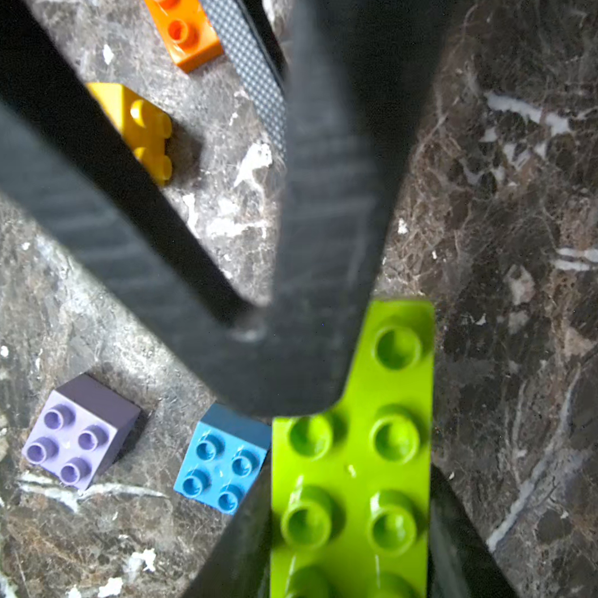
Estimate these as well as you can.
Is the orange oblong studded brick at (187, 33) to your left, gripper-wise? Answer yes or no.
yes
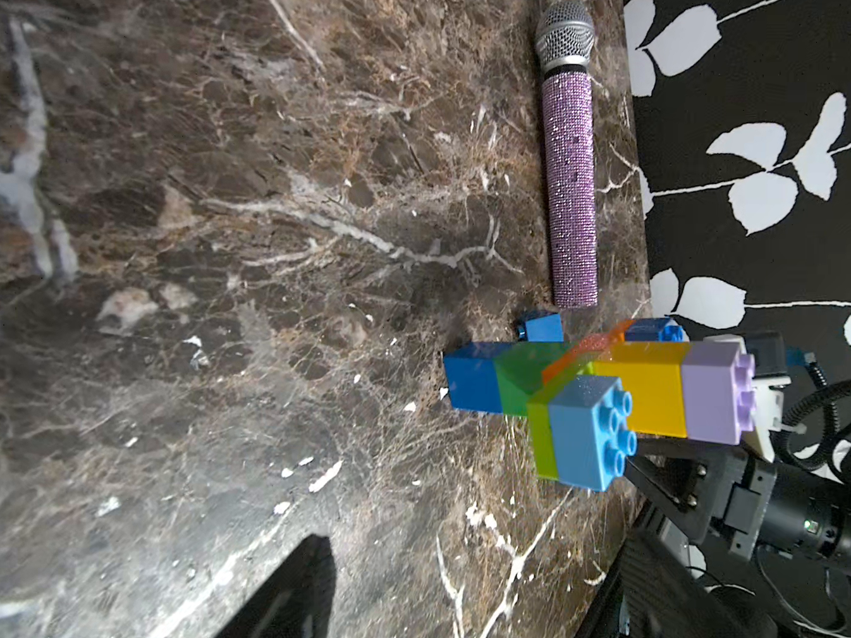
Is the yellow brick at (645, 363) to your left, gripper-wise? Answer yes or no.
no
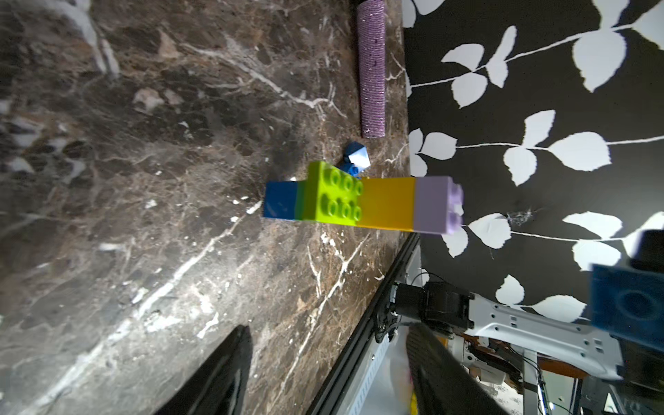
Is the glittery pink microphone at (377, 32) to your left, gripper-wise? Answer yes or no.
no
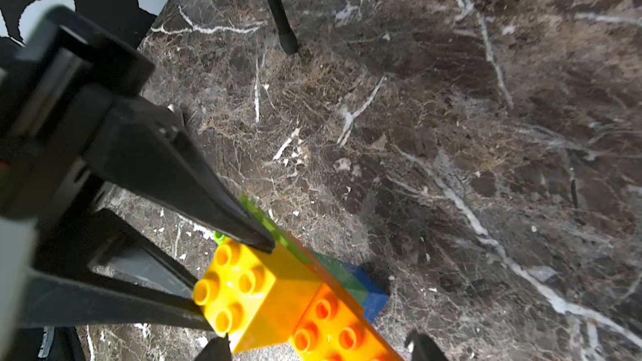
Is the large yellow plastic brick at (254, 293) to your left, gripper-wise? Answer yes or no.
yes
